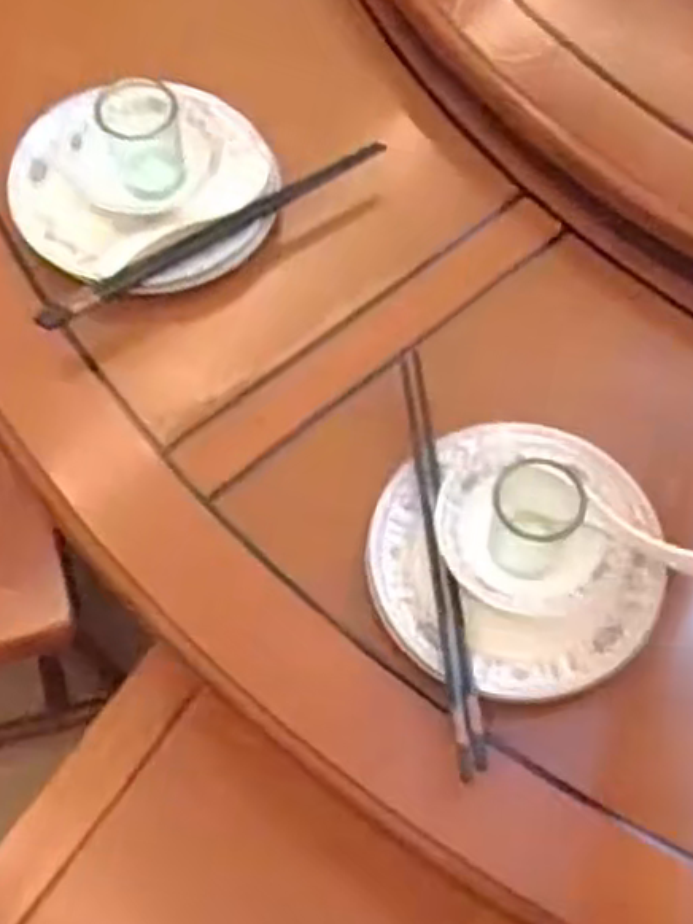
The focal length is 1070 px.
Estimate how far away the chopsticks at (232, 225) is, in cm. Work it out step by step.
Opposite edges: (36, 324), (387, 147)
Physical size ≈ 26.1 cm
Size in pixels = sqrt((387 - 36)^2 + (324 - 147)^2) = 393 px
Depth = focal length * physical size / size in pixels = 1070 * 26.1 / 393 = 71.1 cm
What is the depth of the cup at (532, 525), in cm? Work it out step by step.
Opposite edges: (534, 457), (534, 579)
Physical size ≈ 7.2 cm
Size in pixels = 579 - 457 = 122 px
Depth = focal length * physical size / size in pixels = 1070 * 7.2 / 122 = 63.1 cm
